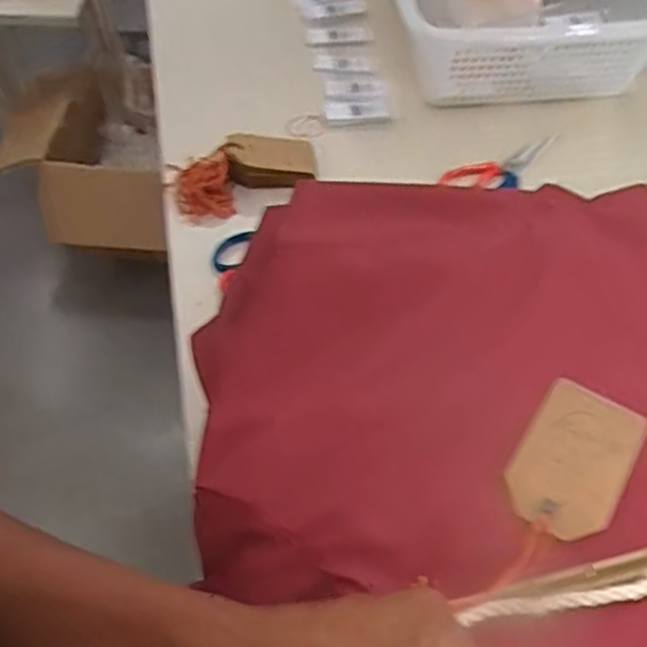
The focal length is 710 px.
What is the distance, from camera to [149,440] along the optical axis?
1.72 m

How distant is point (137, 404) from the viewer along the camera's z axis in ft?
5.61

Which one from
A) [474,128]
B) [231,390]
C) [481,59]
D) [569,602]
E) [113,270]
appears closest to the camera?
[569,602]

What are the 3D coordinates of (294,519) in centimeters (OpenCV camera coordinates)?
(-1.5, 10.4, 37.0)

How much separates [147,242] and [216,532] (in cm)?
120.0

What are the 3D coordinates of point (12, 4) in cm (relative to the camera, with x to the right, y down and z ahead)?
(-60.6, -62.1, 143.0)

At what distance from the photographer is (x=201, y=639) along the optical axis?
266 millimetres

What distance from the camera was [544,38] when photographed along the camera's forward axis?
2.811 ft

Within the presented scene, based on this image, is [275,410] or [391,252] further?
[391,252]

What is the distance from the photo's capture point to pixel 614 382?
42.9 cm

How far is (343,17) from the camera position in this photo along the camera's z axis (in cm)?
102.9

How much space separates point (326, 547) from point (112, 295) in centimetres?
137.6

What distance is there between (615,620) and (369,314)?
8.30 inches

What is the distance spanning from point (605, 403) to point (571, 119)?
67.6 cm

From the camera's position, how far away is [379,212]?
0.48 meters

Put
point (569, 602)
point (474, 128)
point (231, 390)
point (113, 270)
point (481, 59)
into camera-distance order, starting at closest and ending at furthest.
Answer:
point (569, 602) → point (231, 390) → point (481, 59) → point (474, 128) → point (113, 270)

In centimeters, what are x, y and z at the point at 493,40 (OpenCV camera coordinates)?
(19.8, -32.7, 84.1)

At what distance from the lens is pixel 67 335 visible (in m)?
1.70

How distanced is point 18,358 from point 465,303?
60.08 inches

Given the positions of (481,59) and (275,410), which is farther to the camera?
(481,59)

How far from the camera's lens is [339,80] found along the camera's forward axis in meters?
0.97

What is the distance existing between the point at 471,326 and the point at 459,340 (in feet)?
0.04

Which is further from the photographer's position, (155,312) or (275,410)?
(155,312)
